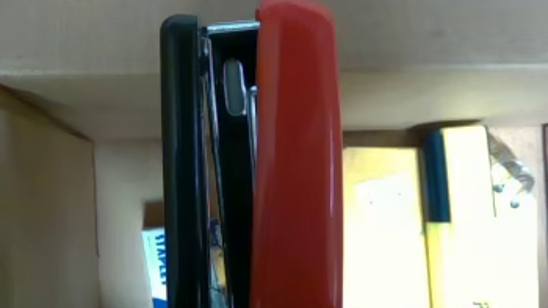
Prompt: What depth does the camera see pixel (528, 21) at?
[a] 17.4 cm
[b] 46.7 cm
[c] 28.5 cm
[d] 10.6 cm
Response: d

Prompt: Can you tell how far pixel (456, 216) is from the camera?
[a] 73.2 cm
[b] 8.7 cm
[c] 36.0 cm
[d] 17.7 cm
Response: d

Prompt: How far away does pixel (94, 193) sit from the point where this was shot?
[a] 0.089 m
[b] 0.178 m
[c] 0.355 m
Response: b

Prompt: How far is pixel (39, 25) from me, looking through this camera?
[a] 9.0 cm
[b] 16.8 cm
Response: a

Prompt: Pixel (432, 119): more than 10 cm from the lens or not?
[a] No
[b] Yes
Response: b

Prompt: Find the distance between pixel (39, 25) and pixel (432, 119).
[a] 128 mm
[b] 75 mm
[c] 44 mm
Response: a

